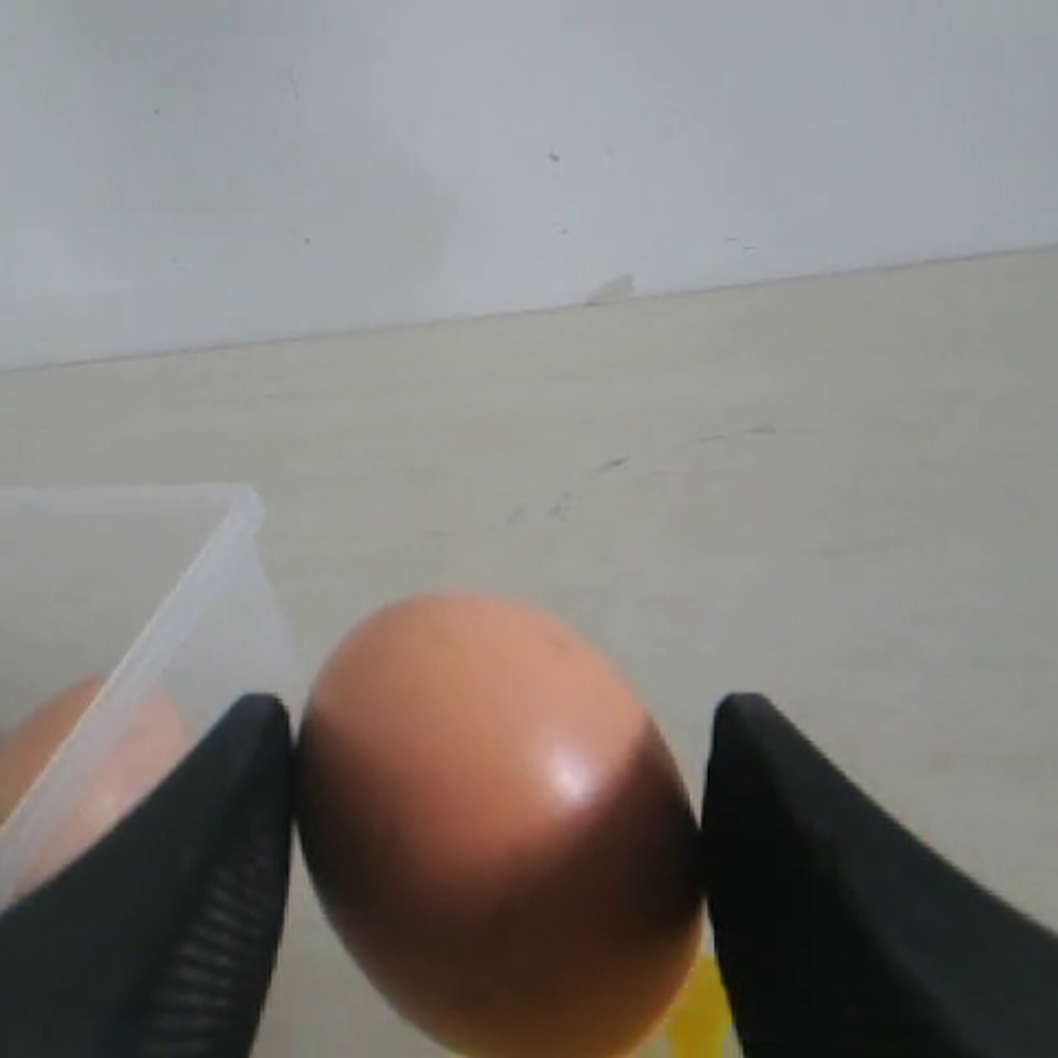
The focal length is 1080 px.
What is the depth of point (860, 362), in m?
0.375
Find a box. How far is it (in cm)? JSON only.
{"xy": [54, 585], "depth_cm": 33.4}
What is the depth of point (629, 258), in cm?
44.5
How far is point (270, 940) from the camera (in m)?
0.105
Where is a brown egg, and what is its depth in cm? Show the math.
Location: (499, 832)
Opposite edges: (300, 826), (695, 826)
Size in the image = 695 - 300 = 395 px
Real size ≈ 4.1 cm
Distance = focal length × real size / size in the image = 1080 × 4.1 / 395 = 11.2 cm
